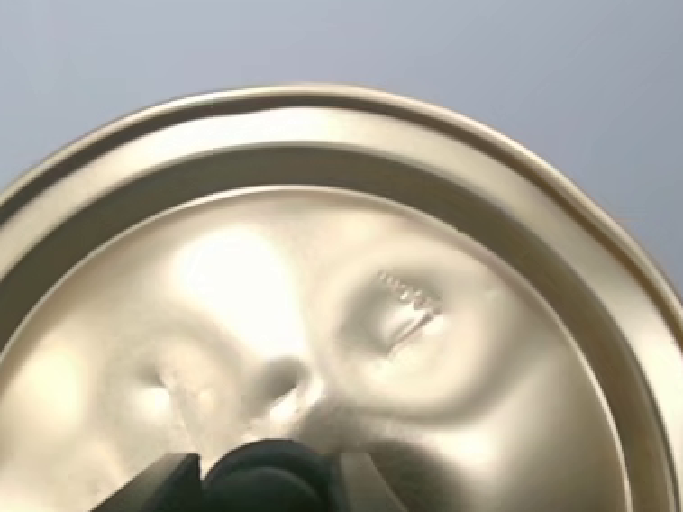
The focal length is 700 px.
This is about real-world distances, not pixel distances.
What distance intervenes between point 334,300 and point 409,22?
328 millimetres

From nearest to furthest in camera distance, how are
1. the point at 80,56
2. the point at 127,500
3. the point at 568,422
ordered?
the point at 127,500
the point at 568,422
the point at 80,56

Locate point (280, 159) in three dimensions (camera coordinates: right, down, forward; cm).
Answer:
(-1.2, -1.9, 14.4)

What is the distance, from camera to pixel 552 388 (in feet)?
0.455

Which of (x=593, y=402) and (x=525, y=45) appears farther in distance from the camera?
(x=525, y=45)

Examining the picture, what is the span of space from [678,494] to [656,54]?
41.1 centimetres

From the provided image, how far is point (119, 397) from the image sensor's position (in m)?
0.144

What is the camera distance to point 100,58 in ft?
1.335

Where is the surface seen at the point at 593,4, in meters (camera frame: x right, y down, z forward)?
(0.160, -0.159, 0.454)

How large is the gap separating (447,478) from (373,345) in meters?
0.030

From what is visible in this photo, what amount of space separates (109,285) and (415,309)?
6.5cm

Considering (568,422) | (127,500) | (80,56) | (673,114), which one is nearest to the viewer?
(127,500)

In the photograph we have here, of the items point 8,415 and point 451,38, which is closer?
point 8,415

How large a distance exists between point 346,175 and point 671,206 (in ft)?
1.351

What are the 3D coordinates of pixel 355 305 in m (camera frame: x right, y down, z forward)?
(0.003, 0.010, 0.144)

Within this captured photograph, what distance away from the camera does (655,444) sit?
0.423ft

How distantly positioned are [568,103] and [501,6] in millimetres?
75

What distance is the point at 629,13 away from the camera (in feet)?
1.507

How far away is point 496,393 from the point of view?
13.9 centimetres

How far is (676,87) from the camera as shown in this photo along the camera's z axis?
1.556 feet

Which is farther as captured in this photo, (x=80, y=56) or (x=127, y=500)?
(x=80, y=56)

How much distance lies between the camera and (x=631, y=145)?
0.474m

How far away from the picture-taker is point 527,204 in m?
0.137
